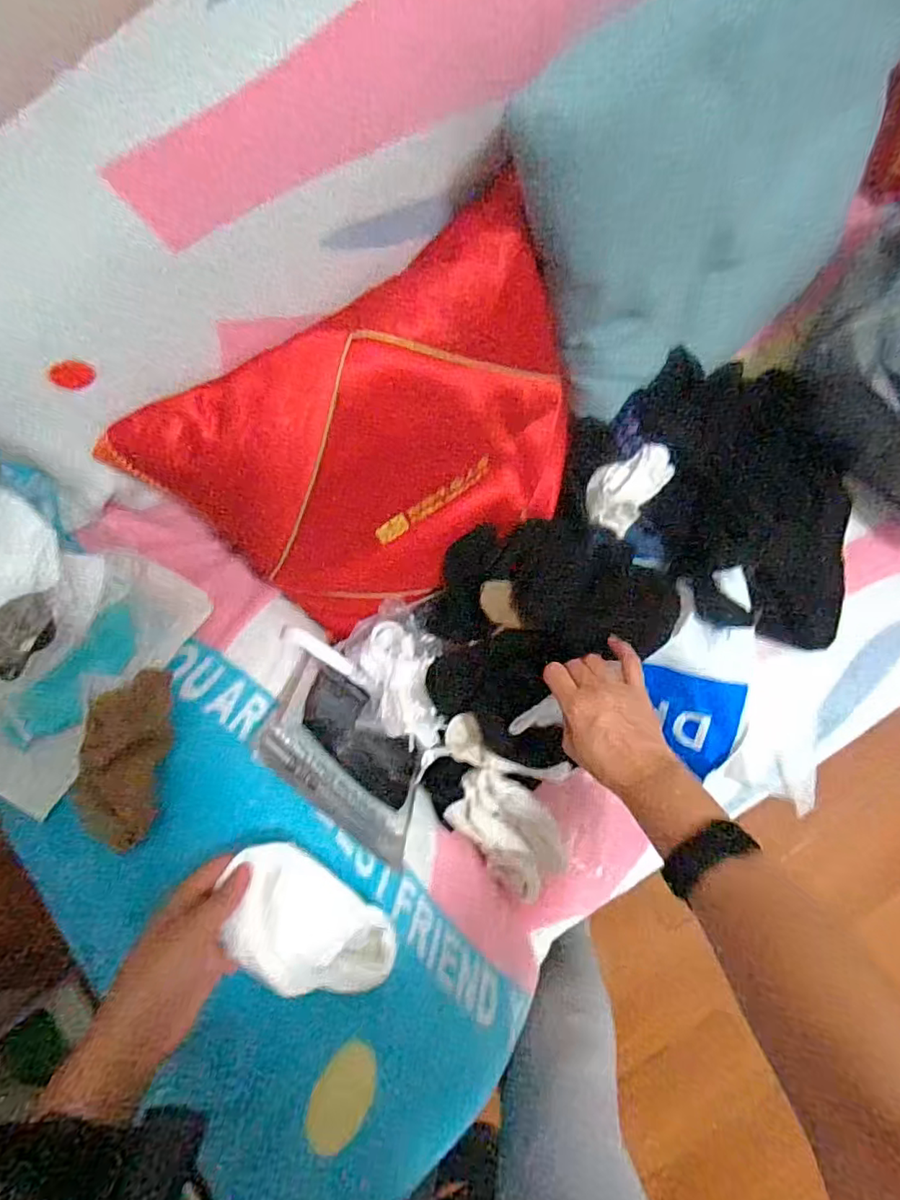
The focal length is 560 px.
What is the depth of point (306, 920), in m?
0.402
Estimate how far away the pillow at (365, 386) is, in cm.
51.4
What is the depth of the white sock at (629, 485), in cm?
58.4
